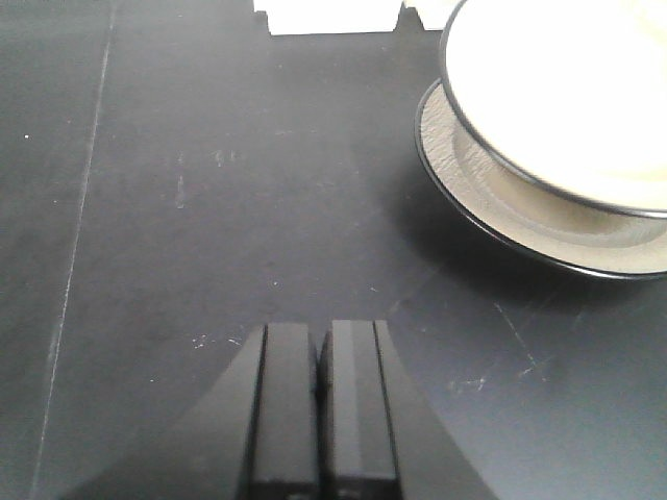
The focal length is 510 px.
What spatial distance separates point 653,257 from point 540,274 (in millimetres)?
70

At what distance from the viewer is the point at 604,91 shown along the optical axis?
1.152 ft

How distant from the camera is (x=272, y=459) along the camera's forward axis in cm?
7.6

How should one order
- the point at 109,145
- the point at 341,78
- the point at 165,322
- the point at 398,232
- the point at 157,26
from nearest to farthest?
the point at 165,322 < the point at 398,232 < the point at 109,145 < the point at 341,78 < the point at 157,26

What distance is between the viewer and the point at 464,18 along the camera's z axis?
0.34 meters

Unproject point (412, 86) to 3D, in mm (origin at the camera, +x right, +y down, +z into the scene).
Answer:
(88, -136, 496)

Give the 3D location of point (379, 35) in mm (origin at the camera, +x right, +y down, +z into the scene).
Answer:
(63, -203, 547)

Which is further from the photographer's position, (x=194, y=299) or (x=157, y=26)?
(x=157, y=26)

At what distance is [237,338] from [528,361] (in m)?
0.18

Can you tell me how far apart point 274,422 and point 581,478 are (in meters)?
0.27

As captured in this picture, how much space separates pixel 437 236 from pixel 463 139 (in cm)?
7.3

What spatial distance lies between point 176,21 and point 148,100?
0.434ft

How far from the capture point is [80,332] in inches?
12.75

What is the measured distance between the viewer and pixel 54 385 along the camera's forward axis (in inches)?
11.92

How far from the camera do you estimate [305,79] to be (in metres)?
0.50

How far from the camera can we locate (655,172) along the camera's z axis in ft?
1.00

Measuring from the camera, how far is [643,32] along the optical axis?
0.35 m

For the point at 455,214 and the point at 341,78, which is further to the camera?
the point at 341,78

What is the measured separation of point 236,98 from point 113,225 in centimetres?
16.8

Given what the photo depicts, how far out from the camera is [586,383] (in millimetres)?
318

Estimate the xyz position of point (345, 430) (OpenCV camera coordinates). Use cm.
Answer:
(0.4, 3.1, 8.0)

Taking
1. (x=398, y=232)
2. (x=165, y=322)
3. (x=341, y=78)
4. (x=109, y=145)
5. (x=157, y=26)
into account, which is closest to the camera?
(x=165, y=322)

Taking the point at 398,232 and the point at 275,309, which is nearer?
the point at 275,309
